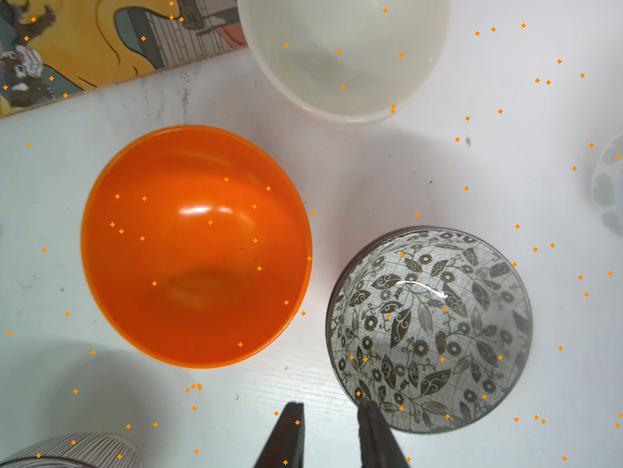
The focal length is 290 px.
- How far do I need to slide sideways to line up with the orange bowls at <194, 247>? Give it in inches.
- Left by 3.6 in
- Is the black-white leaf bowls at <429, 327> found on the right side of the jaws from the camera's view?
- Yes
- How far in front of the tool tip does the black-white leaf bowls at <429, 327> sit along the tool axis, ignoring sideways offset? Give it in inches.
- Approximately 4.1 in
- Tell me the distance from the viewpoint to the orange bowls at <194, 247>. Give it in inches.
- Approximately 7.4 in
